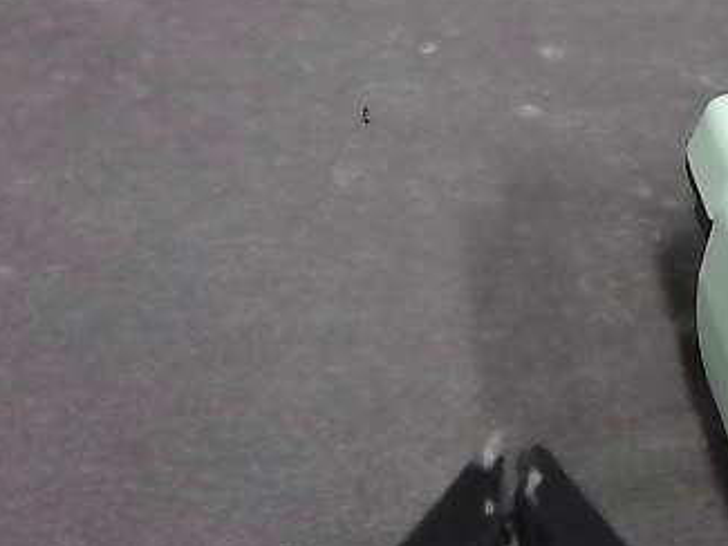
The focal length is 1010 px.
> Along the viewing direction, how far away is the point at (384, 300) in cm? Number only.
34.3
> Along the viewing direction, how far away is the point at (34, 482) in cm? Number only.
28.2
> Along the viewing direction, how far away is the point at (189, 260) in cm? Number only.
36.4
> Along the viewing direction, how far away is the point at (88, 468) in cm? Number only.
28.5
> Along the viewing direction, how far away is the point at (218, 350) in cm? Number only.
32.4
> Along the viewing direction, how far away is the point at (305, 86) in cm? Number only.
48.0
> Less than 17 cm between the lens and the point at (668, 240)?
no
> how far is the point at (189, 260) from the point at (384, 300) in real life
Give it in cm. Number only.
7.1
